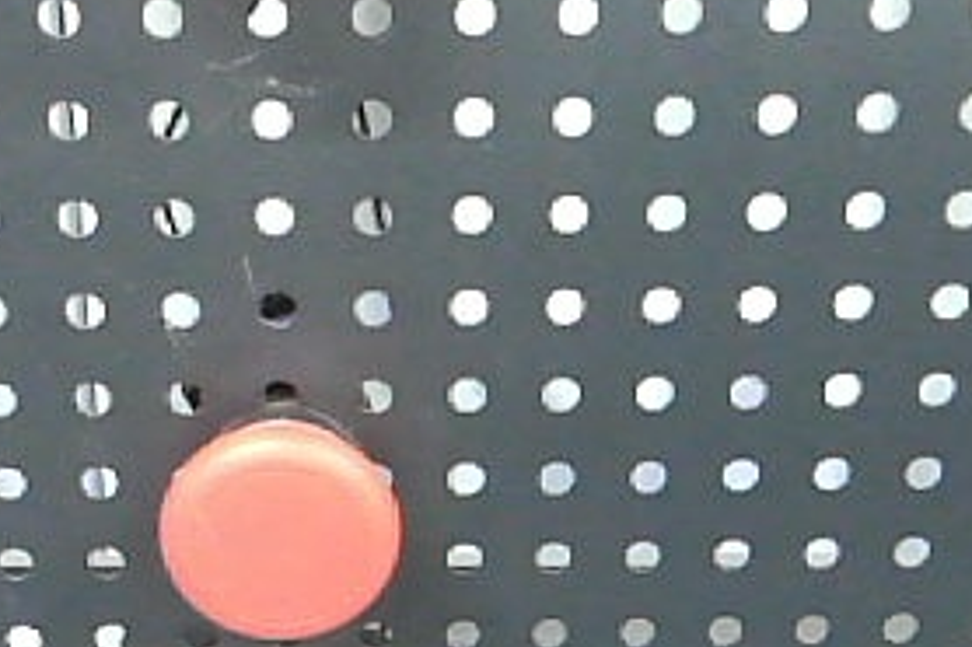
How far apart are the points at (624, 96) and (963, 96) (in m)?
0.054
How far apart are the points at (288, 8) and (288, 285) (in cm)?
4.4
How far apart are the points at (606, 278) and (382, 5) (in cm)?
5.7
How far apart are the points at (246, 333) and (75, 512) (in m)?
0.045
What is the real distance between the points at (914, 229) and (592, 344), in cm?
5.5
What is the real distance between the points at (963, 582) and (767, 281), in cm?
7.1
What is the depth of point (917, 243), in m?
0.280
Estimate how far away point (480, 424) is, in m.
0.293
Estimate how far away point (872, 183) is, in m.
0.275
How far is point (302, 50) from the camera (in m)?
0.264
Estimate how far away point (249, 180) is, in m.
0.273
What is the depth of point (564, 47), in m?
0.265
